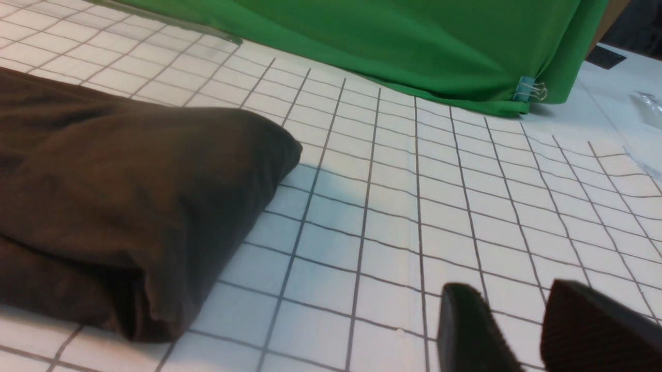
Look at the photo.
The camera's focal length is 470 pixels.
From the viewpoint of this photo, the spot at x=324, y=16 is 0.623m away.
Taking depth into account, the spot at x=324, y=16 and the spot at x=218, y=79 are 0.178m apart.
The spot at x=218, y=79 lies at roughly 0.540m from the camera.
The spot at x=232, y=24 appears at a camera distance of 0.648m.
